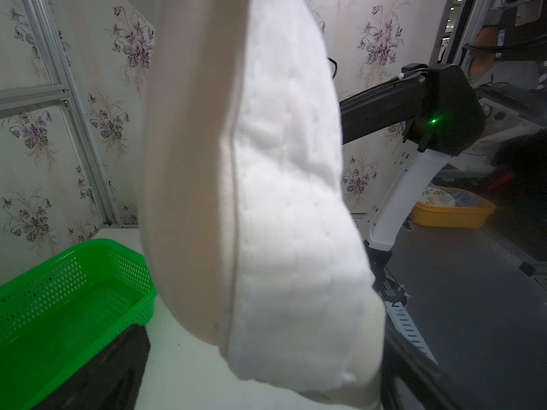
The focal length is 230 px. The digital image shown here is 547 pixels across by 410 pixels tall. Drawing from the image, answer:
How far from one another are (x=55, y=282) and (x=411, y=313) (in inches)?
30.58

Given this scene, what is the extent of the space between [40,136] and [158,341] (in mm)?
564

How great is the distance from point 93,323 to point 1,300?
15.8 centimetres

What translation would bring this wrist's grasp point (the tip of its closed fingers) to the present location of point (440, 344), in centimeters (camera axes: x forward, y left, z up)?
(37.9, -33.1, -20.6)

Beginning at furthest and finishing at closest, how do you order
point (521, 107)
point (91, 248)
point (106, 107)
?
point (106, 107) > point (521, 107) > point (91, 248)

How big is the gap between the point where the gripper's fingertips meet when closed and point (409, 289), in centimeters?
60.8

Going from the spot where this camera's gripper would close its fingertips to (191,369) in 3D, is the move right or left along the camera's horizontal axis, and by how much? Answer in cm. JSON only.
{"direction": "left", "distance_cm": 14.0}

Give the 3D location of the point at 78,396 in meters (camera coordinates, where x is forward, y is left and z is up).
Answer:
(0.059, 0.052, -0.048)

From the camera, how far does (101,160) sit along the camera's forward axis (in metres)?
0.71

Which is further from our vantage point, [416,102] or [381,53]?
[381,53]

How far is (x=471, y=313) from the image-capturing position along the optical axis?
54.0 centimetres

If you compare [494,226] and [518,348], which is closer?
[518,348]

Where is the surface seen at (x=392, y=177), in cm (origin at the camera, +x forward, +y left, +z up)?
(43.8, -21.8, 4.7)

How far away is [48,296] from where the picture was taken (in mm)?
459

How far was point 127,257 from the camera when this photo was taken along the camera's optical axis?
1.623ft

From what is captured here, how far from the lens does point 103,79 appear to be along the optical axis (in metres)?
0.61

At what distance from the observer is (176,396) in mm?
371

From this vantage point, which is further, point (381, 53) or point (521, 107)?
point (381, 53)

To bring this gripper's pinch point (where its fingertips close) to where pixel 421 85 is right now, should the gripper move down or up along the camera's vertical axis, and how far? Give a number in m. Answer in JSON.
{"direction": "up", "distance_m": 0.206}

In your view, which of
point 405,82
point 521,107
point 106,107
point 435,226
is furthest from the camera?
point 435,226

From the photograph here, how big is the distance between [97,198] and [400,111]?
87.6 centimetres

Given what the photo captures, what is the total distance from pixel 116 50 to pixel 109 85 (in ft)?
0.29

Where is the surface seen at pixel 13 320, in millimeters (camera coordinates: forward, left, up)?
(413, 502, -208)

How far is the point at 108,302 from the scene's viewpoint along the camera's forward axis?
49.8 cm

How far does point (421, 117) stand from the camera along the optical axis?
36.7cm

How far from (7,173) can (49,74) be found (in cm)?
27.0

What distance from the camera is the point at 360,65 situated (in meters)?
0.67
